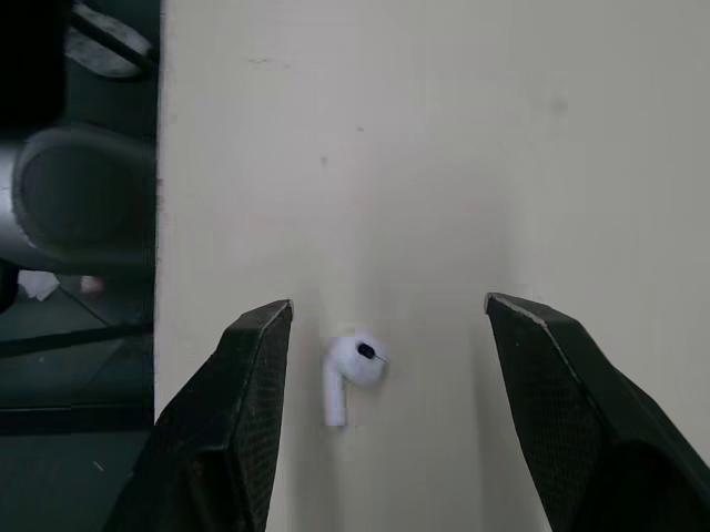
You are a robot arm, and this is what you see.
### How far is the surface at (x=402, y=360) from the surface at (x=368, y=458)? A rough figure will do. Write numbers in words.
three centimetres

### The surface at (x=210, y=298) is how far from the surface at (x=161, y=334)? A rough figure will do. Write numbers in words.
two centimetres

### Does the surface at (x=402, y=360) sit beyond the 9 centimetres mark from the camera? Return a boolean.
true

